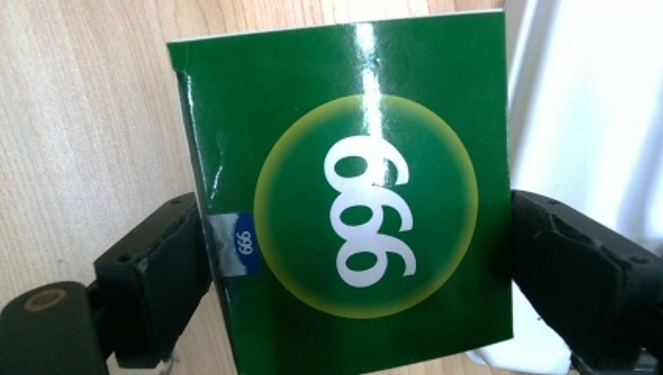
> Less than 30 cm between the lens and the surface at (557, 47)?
Yes
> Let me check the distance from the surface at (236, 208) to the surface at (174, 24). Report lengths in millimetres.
It comes to 100 mm.
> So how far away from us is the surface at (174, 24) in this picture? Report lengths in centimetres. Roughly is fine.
The surface at (174, 24) sits about 14 cm away.
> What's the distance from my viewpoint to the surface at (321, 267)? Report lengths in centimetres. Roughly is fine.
The surface at (321, 267) sits about 8 cm away.
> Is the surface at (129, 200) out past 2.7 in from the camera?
Yes
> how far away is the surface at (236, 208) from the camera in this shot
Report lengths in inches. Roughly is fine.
About 3 in from the camera.
